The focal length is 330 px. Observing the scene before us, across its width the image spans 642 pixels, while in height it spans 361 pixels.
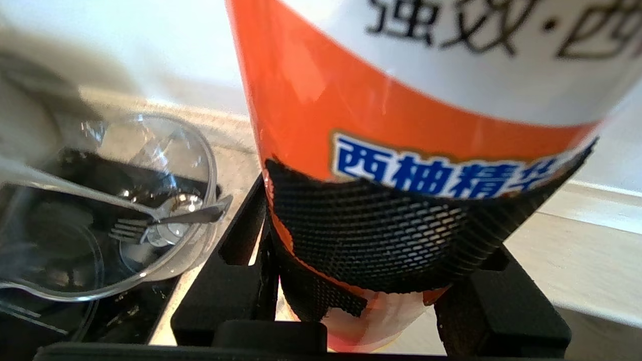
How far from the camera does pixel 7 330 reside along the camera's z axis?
11.82 inches

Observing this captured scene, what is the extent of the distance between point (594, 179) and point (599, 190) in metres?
0.016

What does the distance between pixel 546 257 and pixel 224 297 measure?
353 millimetres

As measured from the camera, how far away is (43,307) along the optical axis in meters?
0.310

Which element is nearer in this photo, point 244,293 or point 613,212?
point 244,293

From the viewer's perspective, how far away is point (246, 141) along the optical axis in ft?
1.325

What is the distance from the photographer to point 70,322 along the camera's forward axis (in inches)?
11.91

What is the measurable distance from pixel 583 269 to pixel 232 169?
38.8cm

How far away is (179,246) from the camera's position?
303mm

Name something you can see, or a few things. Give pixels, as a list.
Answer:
- clear glass bowl [164,150]
- fork [134,228]
- orange-and-white detergent bottle [401,99]

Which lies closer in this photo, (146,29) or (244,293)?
(244,293)

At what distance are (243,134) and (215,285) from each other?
331mm

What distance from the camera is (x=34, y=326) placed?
30.2 centimetres

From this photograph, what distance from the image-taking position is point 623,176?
30.4 centimetres

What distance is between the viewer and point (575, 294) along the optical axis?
1.000 feet

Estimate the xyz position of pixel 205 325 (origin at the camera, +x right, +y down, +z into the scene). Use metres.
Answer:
(-0.025, 0.032, 0.071)

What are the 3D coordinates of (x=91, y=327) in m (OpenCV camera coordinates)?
(-0.214, 0.138, 0.301)
